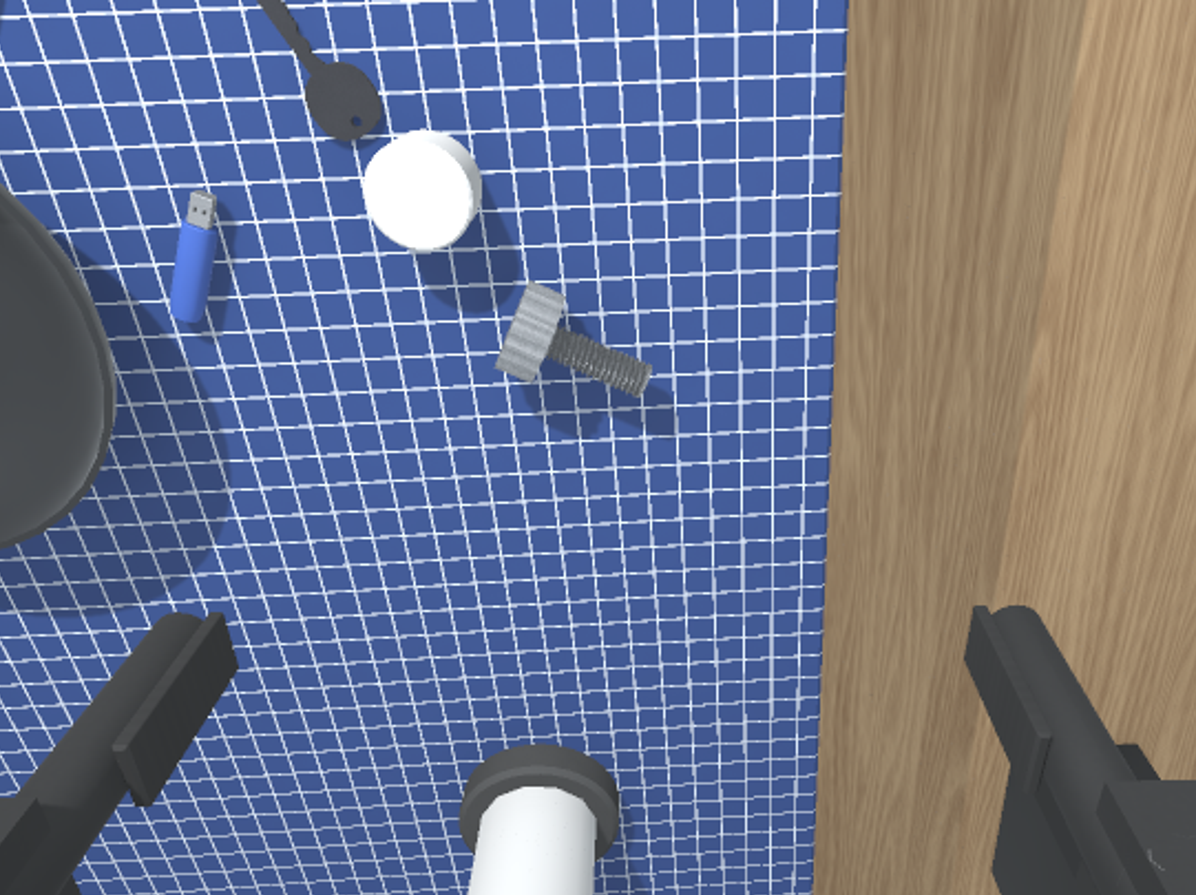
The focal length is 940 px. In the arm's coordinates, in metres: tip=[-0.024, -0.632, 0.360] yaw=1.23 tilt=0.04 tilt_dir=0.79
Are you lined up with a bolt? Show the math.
Bolt: pixel (567, 348)
Spot straight below the gripper: (622, 215)
Offset right in the picture ≈ -0.023 m
Offset up in the picture ≈ -0.048 m
Picture right, in the arm's axes = (cos(yaw), sin(yaw)) = (cos(1.23), sin(1.23)) = (0.334, 0.942)
Picture up, in the arm's axes = (-sin(yaw), cos(yaw)) = (-0.942, 0.334)
Move = offset right * picture right + offset up * picture up = -0.023 * (0.334, 0.942) + (-0.048) * (-0.942, 0.334) = (0.038, -0.038) m
Target = tip + move = (-0.024, -0.632) + (0.038, -0.038) = (0.014, -0.670) m
Length of the move = sqrt(0.038^2 + (-0.038)^2) = 0.054 m
Lined up (within 0.02 m)? 0.054 >= 0.02, so no
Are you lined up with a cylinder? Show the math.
Cylinder: pixel (423, 191)
Spot straight below the gripper: (622, 215)
Offset right in the picture ≈ -0.073 m
Offset up in the picture ≈ 0.014 m
Picture right, in the arm's axes = (cos(yaw), sin(yaw)) = (cos(1.23), sin(1.23)) = (0.334, 0.942)
Picture up, in the arm's axes = (-sin(yaw), cos(yaw)) = (-0.942, 0.334)
Move = offset right * picture right + offset up * picture up = -0.073 * (0.334, 0.942) + 0.014 * (-0.942, 0.334) = (-0.038, -0.064) m
Target = tip + move = (-0.024, -0.632) + (-0.038, -0.064) = (-0.062, -0.696) m
Length of the move = sqrt((-0.038)^2 + (-0.064)^2) = 0.074 m
Lined up (within 0.02 m)? 0.074 >= 0.02, so no
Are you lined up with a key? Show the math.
Key: pixel (330, 82)
Spot straight below the gripper: (622, 215)
Offset right in the picture ≈ -0.106 m
Offset up in the picture ≈ 0.048 m
Picture right, in the arm's axes = (cos(yaw), sin(yaw)) = (cos(1.23), sin(1.23)) = (0.334, 0.942)
Picture up, in the arm's axes = (-sin(yaw), cos(yaw)) = (-0.942, 0.334)
Move = offset right * picture right + offset up * picture up = -0.106 * (0.334, 0.942) + 0.048 * (-0.942, 0.334) = (-0.081, -0.084) m
Target = tip + move = (-0.024, -0.632) + (-0.081, -0.084) = (-0.105, -0.716) m
Length of the move = sqrt((-0.081)^2 + (-0.084)^2) = 0.117 m
Lined up (within 0.02 m)? 0.117 >= 0.02, so no
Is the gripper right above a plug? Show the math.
Plug: pixel (195, 259)
Spot straight below the gripper: (622, 215)
Offset right in the picture ≈ -0.168 m
Offset up in the picture ≈ -0.014 m
Picture right, in the arm's axes = (cos(yaw), sin(yaw)) = (cos(1.23), sin(1.23)) = (0.334, 0.942)
Picture up, in the arm's axes = (-sin(yaw), cos(yaw)) = (-0.942, 0.334)
Move = offset right * picture right + offset up * picture up = -0.168 * (0.334, 0.942) + (-0.014) * (-0.942, 0.334) = (-0.043, -0.163) m
Target = tip + move = (-0.024, -0.632) + (-0.043, -0.163) = (-0.067, -0.795) m
Length of the move = sqrt((-0.043)^2 + (-0.163)^2) = 0.169 m
Lined up (within 0.02 m)? 0.169 >= 0.02, so no
